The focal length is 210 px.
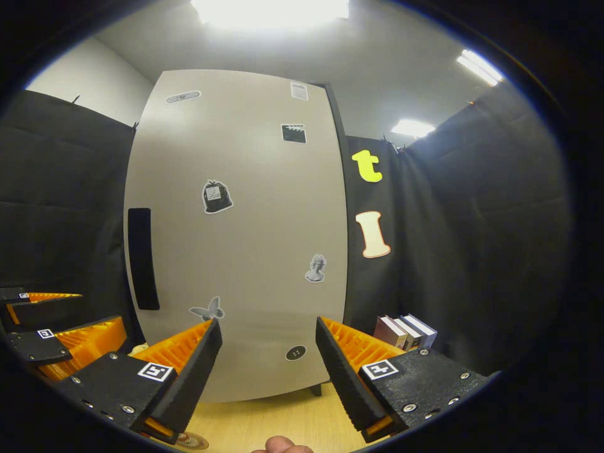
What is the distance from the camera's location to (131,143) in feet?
2.419

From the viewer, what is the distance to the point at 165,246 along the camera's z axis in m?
0.215

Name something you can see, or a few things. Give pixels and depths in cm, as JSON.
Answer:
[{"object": "closed cabinet door", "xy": [240, 239], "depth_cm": 26.4}]

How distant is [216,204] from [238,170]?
0.064m

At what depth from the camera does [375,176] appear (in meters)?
1.216

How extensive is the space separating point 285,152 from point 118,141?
1.061 m

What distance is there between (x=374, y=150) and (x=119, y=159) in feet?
5.233

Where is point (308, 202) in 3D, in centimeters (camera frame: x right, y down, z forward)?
(1.1, -4.2, 31.2)

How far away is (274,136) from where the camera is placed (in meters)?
0.291

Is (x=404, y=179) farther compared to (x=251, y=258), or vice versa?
(x=404, y=179)

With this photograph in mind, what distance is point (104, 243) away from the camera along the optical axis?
57.5 centimetres

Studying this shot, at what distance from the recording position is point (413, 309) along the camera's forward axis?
0.914 m

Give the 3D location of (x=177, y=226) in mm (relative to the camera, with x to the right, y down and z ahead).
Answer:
(-160, -1, 224)

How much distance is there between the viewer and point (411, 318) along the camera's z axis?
0.494 m

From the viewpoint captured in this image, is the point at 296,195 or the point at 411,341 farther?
the point at 411,341

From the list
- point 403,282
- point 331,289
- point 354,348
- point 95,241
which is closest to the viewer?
point 354,348

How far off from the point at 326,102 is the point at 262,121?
0.168 meters

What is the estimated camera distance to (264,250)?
0.280 m
